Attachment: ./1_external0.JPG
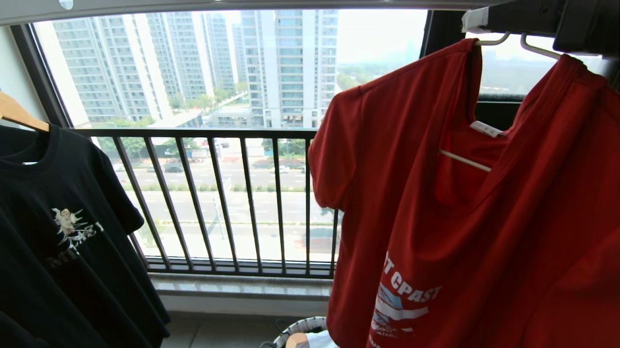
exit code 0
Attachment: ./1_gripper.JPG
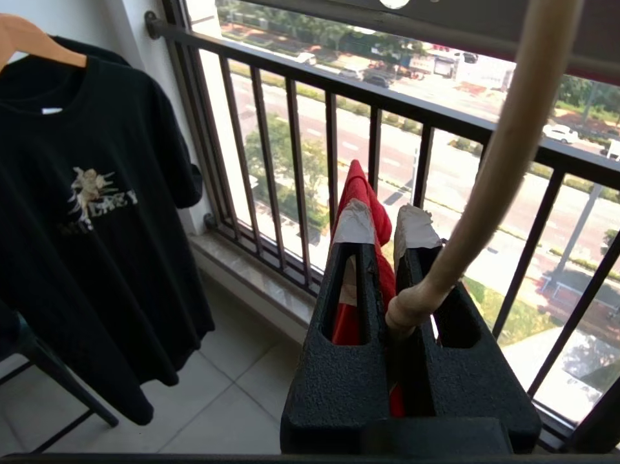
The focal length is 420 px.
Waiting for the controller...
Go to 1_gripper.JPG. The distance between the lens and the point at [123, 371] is 79.4 centimetres.
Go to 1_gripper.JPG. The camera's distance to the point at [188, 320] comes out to 91.5 centimetres.
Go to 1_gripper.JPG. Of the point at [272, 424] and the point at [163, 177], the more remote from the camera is the point at [272, 424].
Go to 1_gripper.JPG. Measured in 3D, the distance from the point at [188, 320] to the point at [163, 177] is 31.5 centimetres.
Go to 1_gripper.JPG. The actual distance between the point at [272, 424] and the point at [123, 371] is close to 71.6 centimetres.
